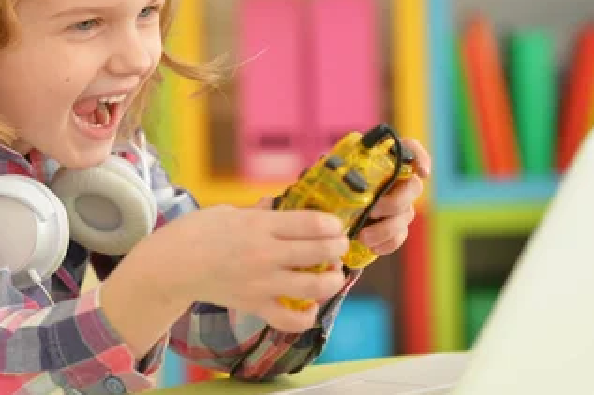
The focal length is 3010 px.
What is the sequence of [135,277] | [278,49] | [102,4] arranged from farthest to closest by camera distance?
[278,49] > [102,4] > [135,277]

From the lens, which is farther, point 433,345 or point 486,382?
point 433,345

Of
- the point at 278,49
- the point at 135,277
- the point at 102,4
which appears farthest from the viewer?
the point at 278,49

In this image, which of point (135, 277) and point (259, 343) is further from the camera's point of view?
point (259, 343)

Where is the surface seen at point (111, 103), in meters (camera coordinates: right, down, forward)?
(-0.13, -0.06, 2.07)

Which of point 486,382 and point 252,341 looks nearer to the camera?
point 486,382

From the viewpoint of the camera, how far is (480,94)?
5134mm

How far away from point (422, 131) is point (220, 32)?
1.82ft

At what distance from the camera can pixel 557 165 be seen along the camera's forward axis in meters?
5.20

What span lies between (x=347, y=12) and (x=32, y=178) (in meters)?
3.11

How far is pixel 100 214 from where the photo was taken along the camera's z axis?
212 cm

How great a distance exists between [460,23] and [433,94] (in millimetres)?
826

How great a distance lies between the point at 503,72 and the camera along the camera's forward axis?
5262mm

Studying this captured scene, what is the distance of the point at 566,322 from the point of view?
138cm

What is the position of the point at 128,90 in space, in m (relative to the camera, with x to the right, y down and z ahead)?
(-0.11, -0.07, 2.04)

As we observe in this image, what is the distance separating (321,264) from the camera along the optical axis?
1465mm

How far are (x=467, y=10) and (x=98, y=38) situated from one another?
156 inches

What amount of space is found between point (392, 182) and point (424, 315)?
3515mm

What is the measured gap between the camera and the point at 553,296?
1.34 meters

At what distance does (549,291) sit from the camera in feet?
4.34

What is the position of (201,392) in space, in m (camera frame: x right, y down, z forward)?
(-0.06, 0.13, 1.98)

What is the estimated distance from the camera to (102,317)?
1.65 m

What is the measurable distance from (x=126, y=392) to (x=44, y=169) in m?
0.49
